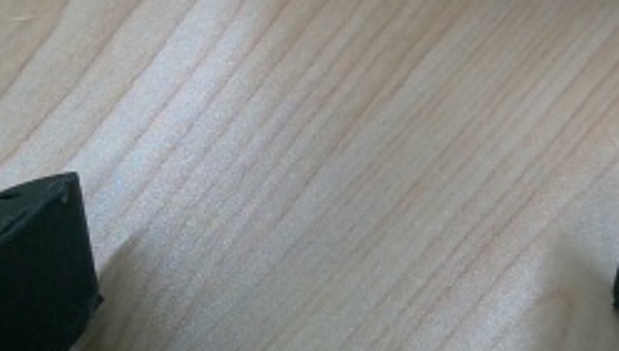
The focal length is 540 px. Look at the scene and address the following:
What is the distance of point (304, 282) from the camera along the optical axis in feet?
0.308

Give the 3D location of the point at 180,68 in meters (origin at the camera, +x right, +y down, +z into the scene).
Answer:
(-0.027, -0.022, 0.113)

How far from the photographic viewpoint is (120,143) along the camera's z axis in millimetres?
106

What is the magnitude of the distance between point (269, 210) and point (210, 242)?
12 mm

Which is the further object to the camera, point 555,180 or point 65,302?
point 555,180

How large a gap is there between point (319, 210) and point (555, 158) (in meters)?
0.047

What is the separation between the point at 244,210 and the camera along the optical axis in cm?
10.0

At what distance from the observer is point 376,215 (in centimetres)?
9.9

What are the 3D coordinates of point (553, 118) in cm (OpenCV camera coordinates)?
(4.8, -1.1, 10.7)

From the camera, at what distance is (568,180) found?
0.333ft

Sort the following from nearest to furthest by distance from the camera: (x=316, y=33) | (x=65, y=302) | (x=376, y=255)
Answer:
(x=65, y=302), (x=376, y=255), (x=316, y=33)

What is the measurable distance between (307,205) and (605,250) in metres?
0.055

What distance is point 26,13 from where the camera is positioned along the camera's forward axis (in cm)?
12.0

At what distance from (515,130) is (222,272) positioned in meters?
0.063

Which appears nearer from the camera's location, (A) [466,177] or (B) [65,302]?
(B) [65,302]

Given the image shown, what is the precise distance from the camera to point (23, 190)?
0.251ft

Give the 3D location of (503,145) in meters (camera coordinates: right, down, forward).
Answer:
(0.038, -0.006, 0.105)

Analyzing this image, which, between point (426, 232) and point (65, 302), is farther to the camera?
point (426, 232)

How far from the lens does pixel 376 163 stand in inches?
4.07

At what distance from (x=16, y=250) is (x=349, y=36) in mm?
77

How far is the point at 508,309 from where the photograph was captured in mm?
91

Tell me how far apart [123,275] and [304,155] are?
40mm

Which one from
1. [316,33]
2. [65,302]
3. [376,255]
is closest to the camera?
[65,302]
